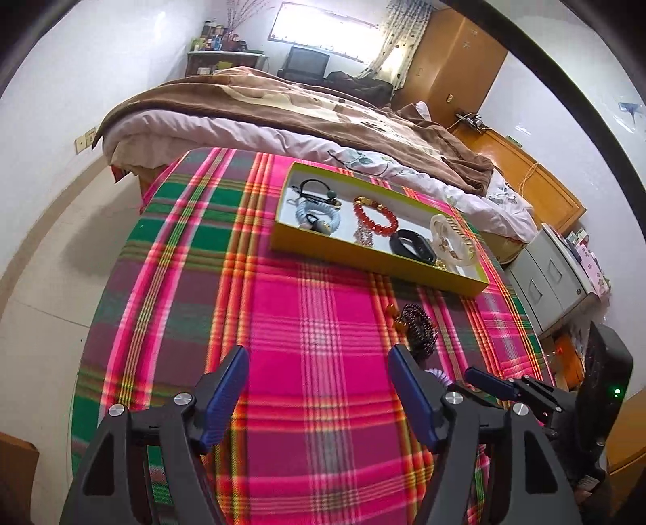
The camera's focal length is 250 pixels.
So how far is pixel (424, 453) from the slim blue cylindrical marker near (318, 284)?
No slim blue cylindrical marker in view, so I can't say.
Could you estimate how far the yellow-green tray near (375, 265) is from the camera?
251 millimeters, roughly.
